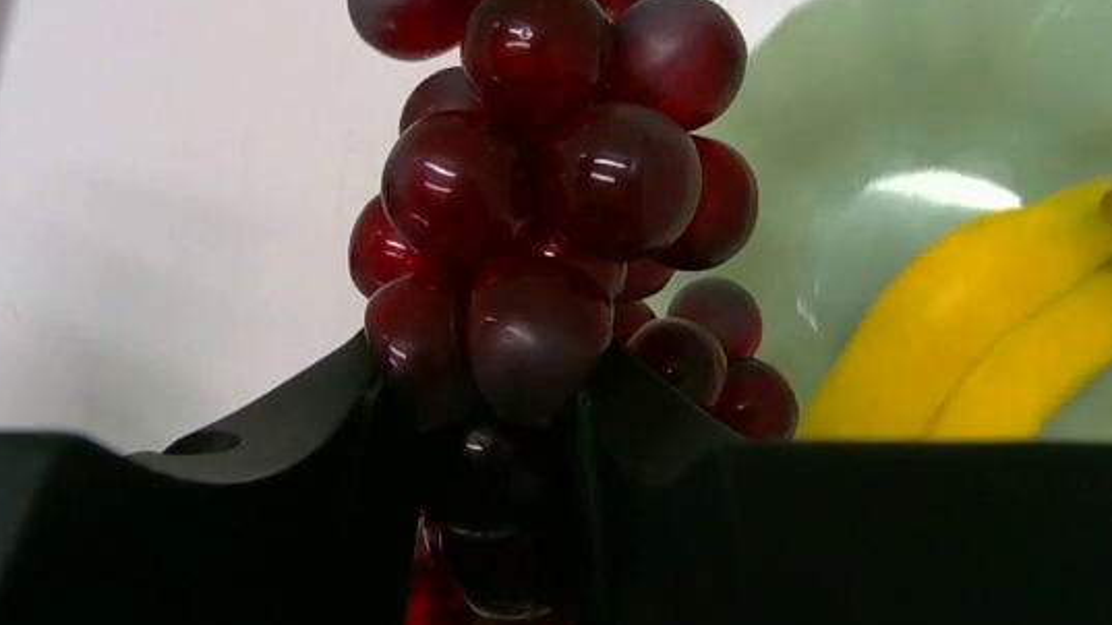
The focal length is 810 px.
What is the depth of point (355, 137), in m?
0.48
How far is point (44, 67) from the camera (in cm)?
62.5
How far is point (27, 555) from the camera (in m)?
0.03
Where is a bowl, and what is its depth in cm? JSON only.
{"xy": [905, 108], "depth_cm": 32.5}
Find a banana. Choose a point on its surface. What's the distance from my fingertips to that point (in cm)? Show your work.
Where the fingertips would meet: at (496, 293), depth ≈ 14.9 cm
Banana: at (1001, 268), depth ≈ 27.1 cm
Ahead = object depth - fingertip depth = 27.1 - 14.9 = 12.2 cm
Right of the fingertips ≈ 16.5 cm
Down from the fingertips ≈ 0.5 cm
Total distance = √(ahead² + right² + down²) = √(12.2² + 16.5² + 0.5²) = 20.5 cm
